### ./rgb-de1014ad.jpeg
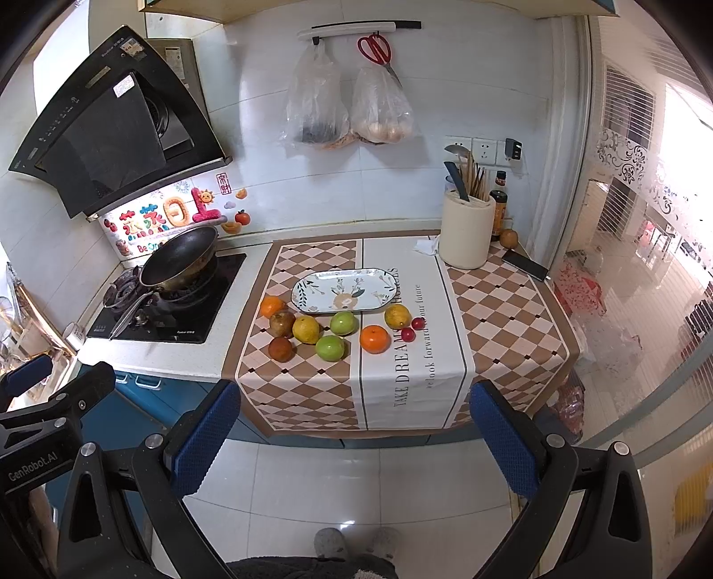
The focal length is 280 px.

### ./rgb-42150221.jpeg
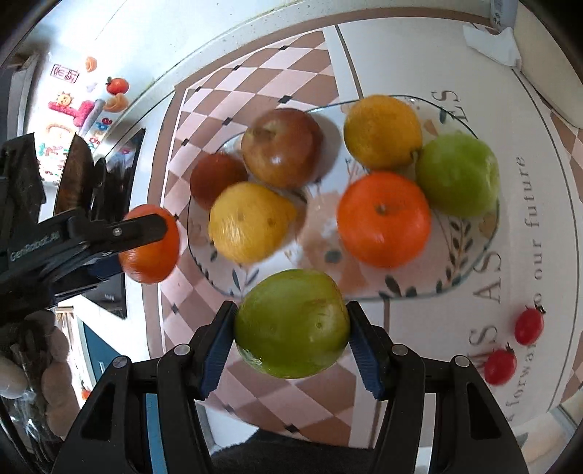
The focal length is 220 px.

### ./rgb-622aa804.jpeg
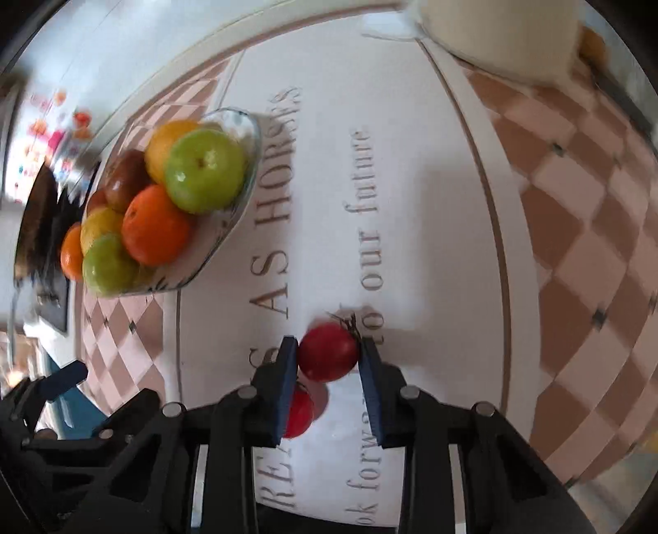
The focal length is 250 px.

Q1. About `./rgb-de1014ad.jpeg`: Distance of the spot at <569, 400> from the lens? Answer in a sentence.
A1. That's 0.860 metres.

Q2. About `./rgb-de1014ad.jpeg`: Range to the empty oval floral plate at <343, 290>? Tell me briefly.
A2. 0.748 metres from the camera.

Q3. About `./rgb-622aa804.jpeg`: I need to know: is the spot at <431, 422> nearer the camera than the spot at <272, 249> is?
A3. Yes.

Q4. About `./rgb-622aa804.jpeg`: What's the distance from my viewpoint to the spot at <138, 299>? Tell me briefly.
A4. 0.203 metres or so.

